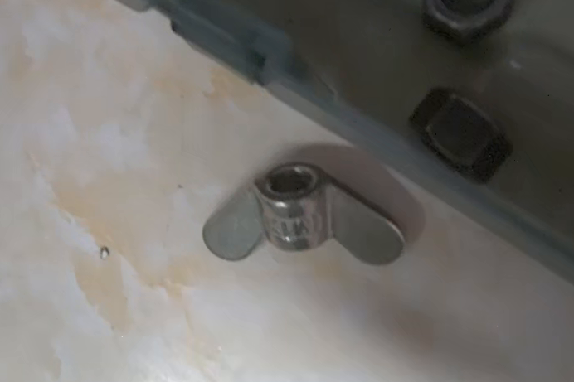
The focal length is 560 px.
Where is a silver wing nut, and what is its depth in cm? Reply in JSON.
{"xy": [287, 221], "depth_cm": 14.0}
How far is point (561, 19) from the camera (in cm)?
13.8
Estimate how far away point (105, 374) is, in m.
0.175
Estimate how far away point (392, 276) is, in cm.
15.0
